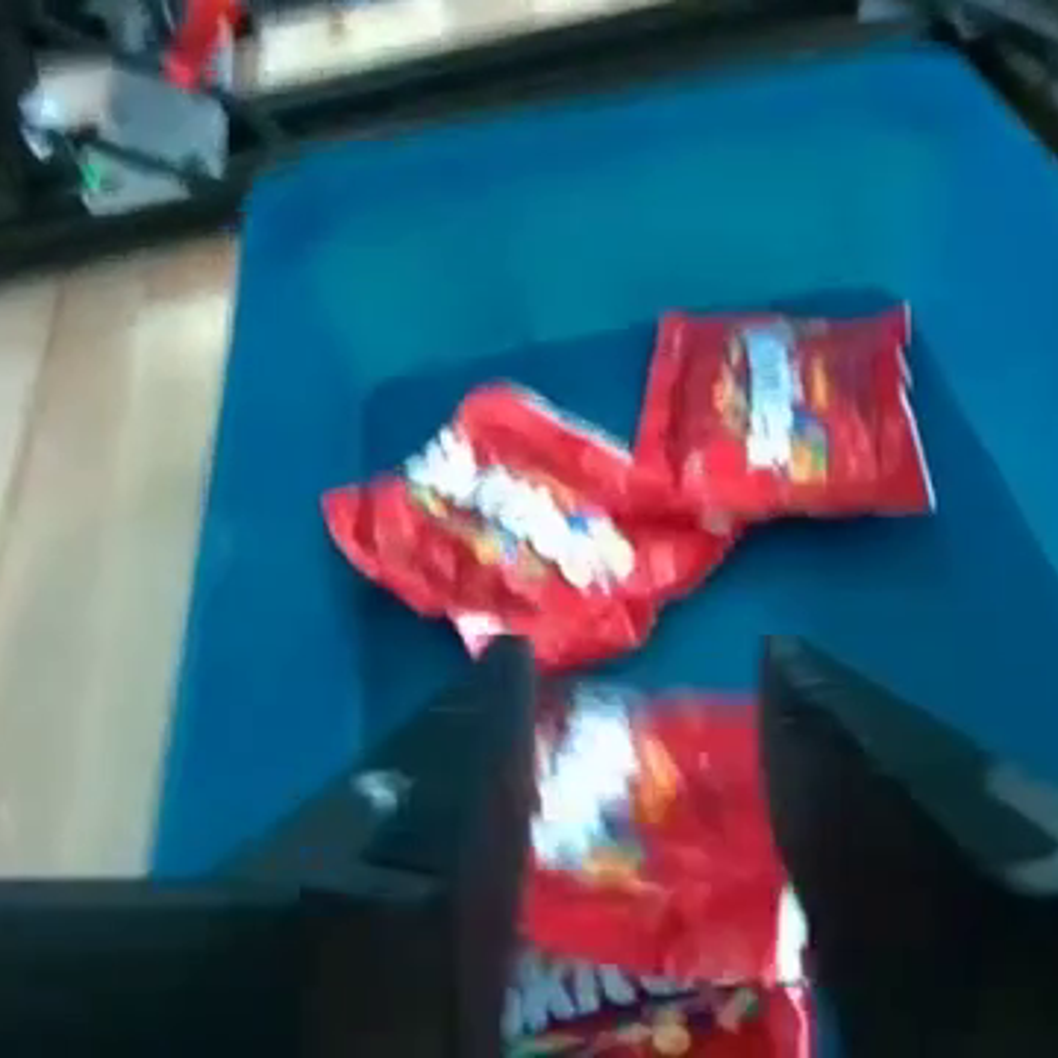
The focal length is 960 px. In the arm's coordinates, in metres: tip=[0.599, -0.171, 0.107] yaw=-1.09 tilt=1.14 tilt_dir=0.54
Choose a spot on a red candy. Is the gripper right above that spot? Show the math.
Red candy: pixel (642, 839)
Spot straight below the gripper: (696, 937)
Error right in the picture ≈ -0.009 m
Error up in the picture ≈ 0.017 m
Picture right, in the arm's axes = (cos(yaw), sin(yaw)) = (cos(-1.09), sin(-1.09)) = (0.462, -0.887)
Picture up, in the arm's axes = (-sin(yaw), cos(yaw)) = (0.887, 0.462)
Move = error right · picture right + error up · picture up = -0.009 · (0.462, -0.887) + 0.017 · (0.887, 0.462) = (0.011, 0.016) m
Target = tip + move = (0.599, -0.171) + (0.011, 0.016) = (0.610, -0.155) m
Length of the move = √(0.011² + 0.016²) = 0.019 m
Lined up (within 0.02 m)? 0.019 < 0.02, so yes
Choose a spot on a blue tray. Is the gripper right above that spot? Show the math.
Blue tray: pixel (1053, 442)
Spot straight below the gripper: (696, 937)
Error right in the picture ≈ 0.090 m
Error up in the picture ≈ 0.103 m
Picture right, in the arm's axes = (cos(yaw), sin(yaw)) = (cos(-1.09), sin(-1.09)) = (0.462, -0.887)
Picture up, in the arm's axes = (-sin(yaw), cos(yaw)) = (0.887, 0.462)
Move = error right · picture right + error up · picture up = 0.090 · (0.462, -0.887) + 0.103 · (0.887, 0.462) = (0.133, -0.032) m
Target = tip + move = (0.599, -0.171) + (0.133, -0.032) = (0.732, -0.203) m
Length of the move = √(0.133² + (-0.032)²) = 0.137 m
Lined up (within 0.02 m)? 0.137 ≥ 0.02, so no
